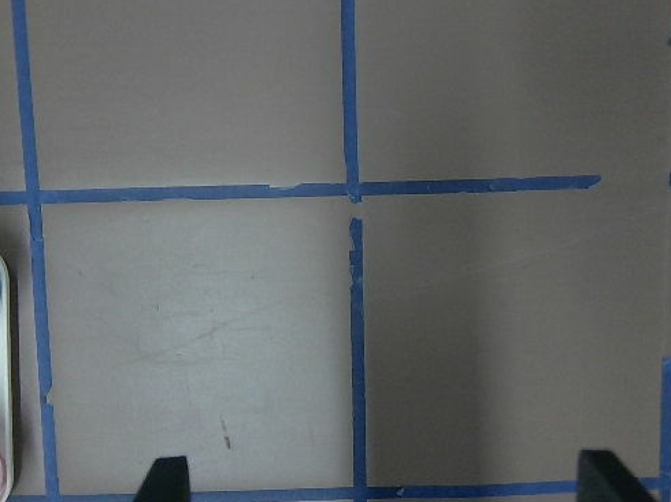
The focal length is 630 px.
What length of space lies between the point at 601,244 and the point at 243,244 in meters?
0.27

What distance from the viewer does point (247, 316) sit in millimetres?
486

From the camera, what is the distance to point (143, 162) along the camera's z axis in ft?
1.55

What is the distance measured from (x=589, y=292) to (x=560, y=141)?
117mm

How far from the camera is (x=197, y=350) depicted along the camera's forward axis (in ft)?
1.60

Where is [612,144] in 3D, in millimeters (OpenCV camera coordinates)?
(207, -80, 474)

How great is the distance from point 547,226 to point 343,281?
16.0cm

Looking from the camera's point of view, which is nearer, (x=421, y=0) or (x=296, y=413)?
(x=421, y=0)

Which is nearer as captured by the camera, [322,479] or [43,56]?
[43,56]

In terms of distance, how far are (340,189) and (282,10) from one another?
0.14m

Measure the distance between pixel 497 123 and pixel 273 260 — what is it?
0.20 metres

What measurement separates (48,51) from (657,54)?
0.45m

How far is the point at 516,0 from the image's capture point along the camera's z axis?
1.514 feet

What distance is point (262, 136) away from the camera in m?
0.47

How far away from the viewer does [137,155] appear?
0.47m

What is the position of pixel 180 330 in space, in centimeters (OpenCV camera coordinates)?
(-11.9, 6.1, 48.7)

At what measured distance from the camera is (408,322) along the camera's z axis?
48.8 cm

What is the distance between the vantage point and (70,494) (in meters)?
0.50

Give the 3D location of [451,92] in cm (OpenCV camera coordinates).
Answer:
(8.6, -11.8, 46.9)

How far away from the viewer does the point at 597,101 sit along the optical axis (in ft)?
1.54
